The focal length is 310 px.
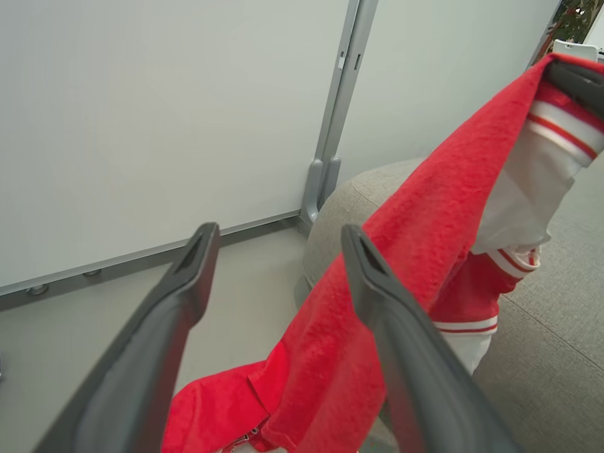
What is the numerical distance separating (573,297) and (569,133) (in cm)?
28.7

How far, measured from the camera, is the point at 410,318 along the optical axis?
0.07 m

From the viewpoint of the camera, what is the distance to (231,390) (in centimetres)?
36.3

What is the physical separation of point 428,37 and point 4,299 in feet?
3.86

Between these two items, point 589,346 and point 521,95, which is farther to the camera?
point 589,346

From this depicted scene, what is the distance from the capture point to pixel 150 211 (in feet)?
1.96

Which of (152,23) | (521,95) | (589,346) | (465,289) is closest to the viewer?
(521,95)

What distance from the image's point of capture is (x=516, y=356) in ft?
1.17

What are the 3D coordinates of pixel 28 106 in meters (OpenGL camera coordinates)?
(-0.388, 0.171, -0.380)

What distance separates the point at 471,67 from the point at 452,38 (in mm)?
189

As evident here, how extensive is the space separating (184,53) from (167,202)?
0.946 feet

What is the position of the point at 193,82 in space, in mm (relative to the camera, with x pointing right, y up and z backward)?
(-190, 255, -511)

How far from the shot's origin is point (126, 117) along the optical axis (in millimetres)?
472

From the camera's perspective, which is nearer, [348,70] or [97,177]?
[97,177]

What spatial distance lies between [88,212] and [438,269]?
58.2cm

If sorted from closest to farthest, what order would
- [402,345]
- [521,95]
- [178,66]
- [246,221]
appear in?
1. [402,345]
2. [521,95]
3. [178,66]
4. [246,221]

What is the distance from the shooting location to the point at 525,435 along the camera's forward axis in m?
0.35

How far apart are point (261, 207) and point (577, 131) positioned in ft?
2.22

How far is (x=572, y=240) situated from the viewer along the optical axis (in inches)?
17.32

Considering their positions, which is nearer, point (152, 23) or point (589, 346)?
point (589, 346)

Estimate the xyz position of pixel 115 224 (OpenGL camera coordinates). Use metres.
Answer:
(-0.367, 0.003, -0.566)

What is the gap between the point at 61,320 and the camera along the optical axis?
55.0 centimetres

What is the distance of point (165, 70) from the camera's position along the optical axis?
47.1cm
